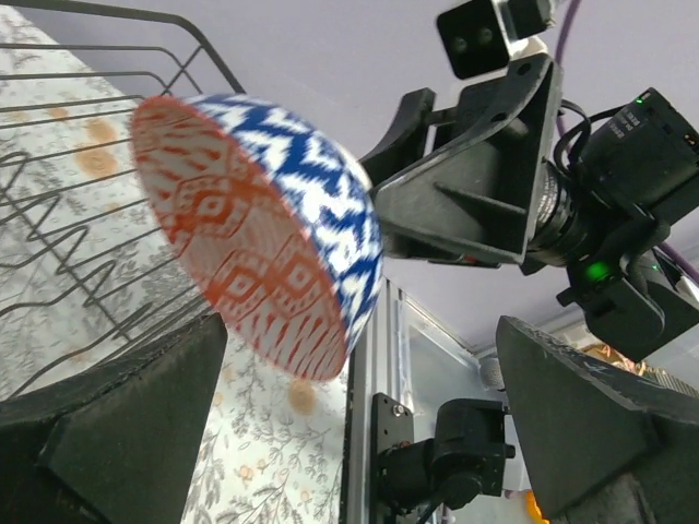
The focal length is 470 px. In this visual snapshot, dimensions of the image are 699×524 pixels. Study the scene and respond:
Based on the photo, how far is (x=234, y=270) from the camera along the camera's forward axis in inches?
7.33

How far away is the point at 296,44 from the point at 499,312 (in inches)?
20.81

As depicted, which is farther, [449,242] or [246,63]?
[246,63]

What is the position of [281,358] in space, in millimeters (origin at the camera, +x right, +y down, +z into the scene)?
(-26, 37, 182)

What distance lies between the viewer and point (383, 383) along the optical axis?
598 mm

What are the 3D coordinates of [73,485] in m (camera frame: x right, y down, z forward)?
(-0.043, 0.035, 0.073)

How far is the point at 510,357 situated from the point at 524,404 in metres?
0.016

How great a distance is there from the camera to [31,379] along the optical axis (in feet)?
1.038

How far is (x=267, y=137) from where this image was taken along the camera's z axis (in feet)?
0.435

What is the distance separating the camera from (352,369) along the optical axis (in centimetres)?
58.1

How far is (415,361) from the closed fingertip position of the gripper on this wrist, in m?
0.560

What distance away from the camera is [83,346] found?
1.155ft

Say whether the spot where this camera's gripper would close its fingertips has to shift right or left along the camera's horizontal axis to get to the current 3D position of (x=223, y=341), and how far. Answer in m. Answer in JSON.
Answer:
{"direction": "left", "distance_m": 0.042}

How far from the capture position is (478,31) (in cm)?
26.4

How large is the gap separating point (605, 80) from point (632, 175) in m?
0.332

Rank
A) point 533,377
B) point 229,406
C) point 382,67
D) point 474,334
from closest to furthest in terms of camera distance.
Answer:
1. point 533,377
2. point 229,406
3. point 382,67
4. point 474,334

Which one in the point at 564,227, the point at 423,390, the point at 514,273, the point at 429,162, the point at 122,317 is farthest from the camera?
the point at 514,273

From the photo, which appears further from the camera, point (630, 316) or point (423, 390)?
point (423, 390)

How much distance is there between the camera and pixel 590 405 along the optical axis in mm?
84

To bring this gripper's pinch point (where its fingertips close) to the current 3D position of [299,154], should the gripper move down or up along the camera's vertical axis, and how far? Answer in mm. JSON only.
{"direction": "up", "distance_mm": 51}

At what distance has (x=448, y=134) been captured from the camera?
0.919ft

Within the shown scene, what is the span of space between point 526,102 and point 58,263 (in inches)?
13.91

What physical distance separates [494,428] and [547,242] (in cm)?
24.0

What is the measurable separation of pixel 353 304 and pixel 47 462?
0.285 ft

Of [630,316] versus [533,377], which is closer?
[533,377]

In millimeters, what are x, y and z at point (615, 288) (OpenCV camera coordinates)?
(167, 17, 287)

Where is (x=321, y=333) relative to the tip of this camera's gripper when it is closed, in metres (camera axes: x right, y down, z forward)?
(-0.012, 0.004, 0.008)
